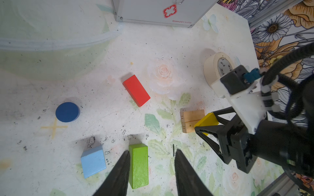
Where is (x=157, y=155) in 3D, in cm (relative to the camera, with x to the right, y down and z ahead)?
(0.9, 12.6, 24.3)

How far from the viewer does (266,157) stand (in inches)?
6.30

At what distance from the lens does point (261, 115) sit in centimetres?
17.2

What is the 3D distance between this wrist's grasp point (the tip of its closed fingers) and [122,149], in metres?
0.143

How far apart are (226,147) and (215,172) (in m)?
0.178

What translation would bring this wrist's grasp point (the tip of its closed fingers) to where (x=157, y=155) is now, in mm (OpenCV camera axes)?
(11, 76, 149)

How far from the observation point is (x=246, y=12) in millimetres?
574

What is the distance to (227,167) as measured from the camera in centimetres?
32.9

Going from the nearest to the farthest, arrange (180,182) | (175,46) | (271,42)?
(180,182)
(175,46)
(271,42)

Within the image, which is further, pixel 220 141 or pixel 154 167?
pixel 154 167

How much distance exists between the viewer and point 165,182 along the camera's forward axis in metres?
0.240

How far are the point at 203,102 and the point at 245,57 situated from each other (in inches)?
14.48

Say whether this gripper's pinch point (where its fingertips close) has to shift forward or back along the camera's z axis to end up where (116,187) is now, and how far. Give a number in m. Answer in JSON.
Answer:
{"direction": "back", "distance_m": 0.033}

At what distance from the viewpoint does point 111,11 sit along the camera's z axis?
0.845ft

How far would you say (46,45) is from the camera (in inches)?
7.60

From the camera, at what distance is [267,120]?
0.172m

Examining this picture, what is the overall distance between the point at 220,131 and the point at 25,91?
1.045 feet

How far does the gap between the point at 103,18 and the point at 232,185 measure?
0.543m

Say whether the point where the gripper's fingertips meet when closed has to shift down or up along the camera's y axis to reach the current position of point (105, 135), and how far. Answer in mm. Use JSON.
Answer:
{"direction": "down", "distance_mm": 21}

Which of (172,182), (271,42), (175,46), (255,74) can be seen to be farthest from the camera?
(271,42)

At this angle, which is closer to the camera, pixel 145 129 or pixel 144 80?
pixel 145 129

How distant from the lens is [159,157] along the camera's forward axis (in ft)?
0.799

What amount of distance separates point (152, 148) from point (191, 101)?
164 mm

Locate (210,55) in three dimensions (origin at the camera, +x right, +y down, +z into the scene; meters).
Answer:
(0.206, -0.131, 0.394)

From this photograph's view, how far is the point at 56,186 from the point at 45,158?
4.3cm

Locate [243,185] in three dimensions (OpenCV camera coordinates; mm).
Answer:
(283, 266, 346)

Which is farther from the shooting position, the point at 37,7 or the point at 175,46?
the point at 175,46
